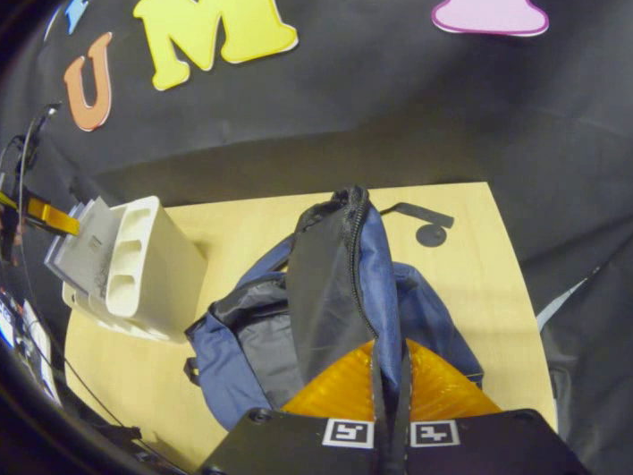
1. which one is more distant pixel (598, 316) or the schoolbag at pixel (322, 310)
Pixel (598, 316)
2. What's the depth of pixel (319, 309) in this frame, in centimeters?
16.8 centimeters
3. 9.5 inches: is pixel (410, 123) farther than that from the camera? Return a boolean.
True
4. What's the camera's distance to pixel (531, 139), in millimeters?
409 millimeters
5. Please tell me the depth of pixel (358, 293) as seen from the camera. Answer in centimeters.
14.0 centimeters
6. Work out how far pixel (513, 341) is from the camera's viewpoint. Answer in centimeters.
32.7 centimeters
